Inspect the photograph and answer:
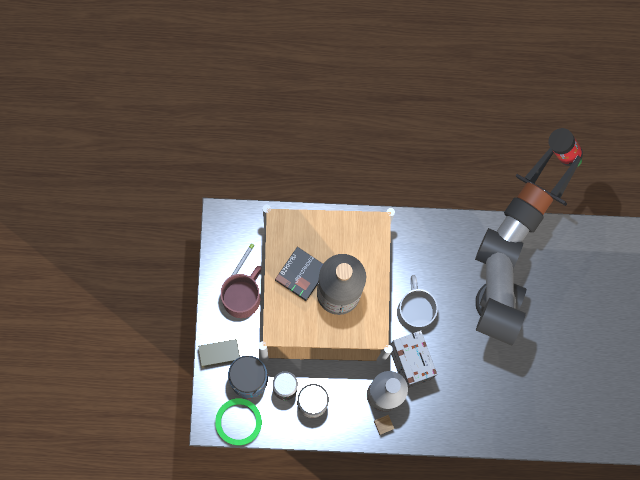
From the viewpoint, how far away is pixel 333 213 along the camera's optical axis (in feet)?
10.510

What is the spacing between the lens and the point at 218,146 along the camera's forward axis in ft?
14.179

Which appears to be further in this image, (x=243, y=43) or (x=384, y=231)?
(x=243, y=43)

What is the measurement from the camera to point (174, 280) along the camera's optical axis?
426.0 cm

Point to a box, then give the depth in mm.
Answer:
(413, 359), 3292 mm

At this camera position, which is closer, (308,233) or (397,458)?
(308,233)

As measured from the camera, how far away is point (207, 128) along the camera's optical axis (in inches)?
170.44

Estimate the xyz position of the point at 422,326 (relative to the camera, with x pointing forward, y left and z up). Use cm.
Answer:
(337.2, -21.8, -18.4)

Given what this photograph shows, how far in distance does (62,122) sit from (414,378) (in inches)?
59.08

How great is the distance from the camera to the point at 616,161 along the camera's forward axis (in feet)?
14.232

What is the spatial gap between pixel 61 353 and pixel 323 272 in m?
1.483

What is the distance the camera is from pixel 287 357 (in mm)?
3430

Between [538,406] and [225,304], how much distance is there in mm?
716

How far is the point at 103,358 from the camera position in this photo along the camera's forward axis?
4223 millimetres

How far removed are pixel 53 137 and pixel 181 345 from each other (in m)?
0.669

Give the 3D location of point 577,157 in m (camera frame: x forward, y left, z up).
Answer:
(3.268, -0.531, 0.170)

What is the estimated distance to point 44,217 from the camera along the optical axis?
4281mm

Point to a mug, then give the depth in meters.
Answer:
(417, 308), 3.465 meters
